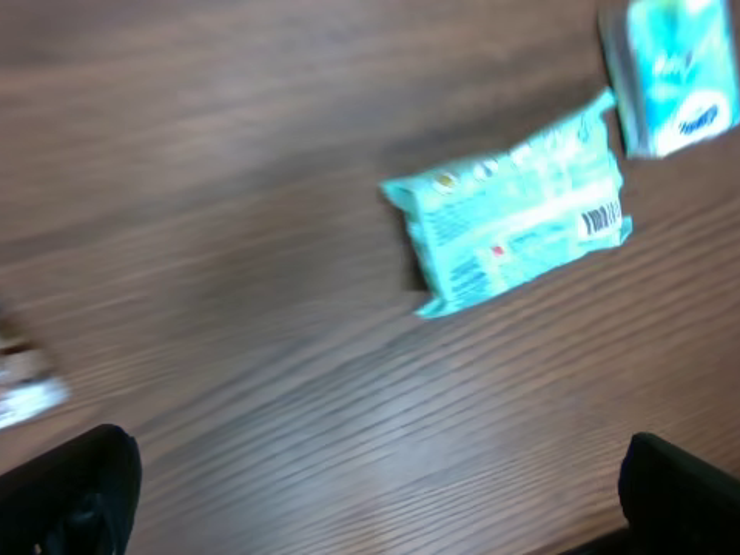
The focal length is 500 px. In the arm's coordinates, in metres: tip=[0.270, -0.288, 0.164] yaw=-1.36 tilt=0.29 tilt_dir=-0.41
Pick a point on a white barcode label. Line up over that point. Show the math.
White barcode label: at (598, 222)
Where the gripper would land: (317, 271)
Gap right in the picture ≈ 0.141 m
Gap up in the picture ≈ 0.027 m
Picture right, in the arm's axes = (cos(yaw), sin(yaw)) = (cos(-1.36), sin(-1.36)) = (0.209, -0.978)
Picture up, in the arm's axes = (-sin(yaw), cos(yaw)) = (0.978, 0.209)
Move = gap right * picture right + gap up * picture up = 0.141 * (0.209, -0.978) + 0.027 * (0.978, 0.209) = (0.056, -0.132) m
Goal = tip + move = (0.270, -0.288) + (0.056, -0.132) = (0.326, -0.420) m
Distance to move = sqrt(0.056^2 + (-0.132)^2) = 0.143 m
Lined up before moving (within 0.02 m)? 0.143 >= 0.02, so no
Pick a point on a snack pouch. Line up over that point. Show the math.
Snack pouch: at (514, 210)
Where the gripper would land: (317, 271)
Gap right in the picture ≈ 0.093 m
Gap up in the picture ≈ 0.034 m
Picture right, in the arm's axes = (cos(yaw), sin(yaw)) = (cos(-1.36), sin(-1.36)) = (0.209, -0.978)
Picture up, in the arm's axes = (-sin(yaw), cos(yaw)) = (0.978, 0.209)
Move = gap right * picture right + gap up * picture up = 0.093 * (0.209, -0.978) + 0.034 * (0.978, 0.209) = (0.053, -0.084) m
Goal = tip + move = (0.270, -0.288) + (0.053, -0.084) = (0.323, -0.372) m
Distance to move = sqrt(0.053^2 + (-0.084)^2) = 0.099 m
Lined up before moving (within 0.02 m)? 0.099 >= 0.02, so no
